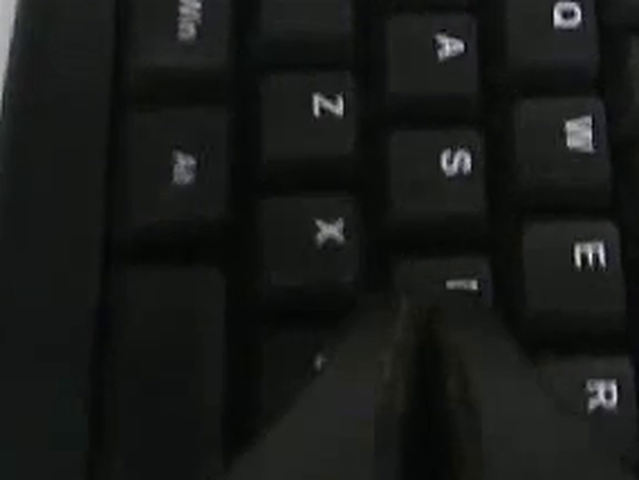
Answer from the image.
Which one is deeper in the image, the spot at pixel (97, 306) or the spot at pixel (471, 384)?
the spot at pixel (97, 306)
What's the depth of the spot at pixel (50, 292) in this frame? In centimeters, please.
17 cm
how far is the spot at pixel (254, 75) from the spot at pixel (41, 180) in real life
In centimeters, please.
4 cm
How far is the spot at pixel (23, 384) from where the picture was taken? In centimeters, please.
16 cm
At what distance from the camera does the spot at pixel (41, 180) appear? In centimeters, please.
17 cm
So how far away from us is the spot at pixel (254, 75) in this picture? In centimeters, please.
17 cm
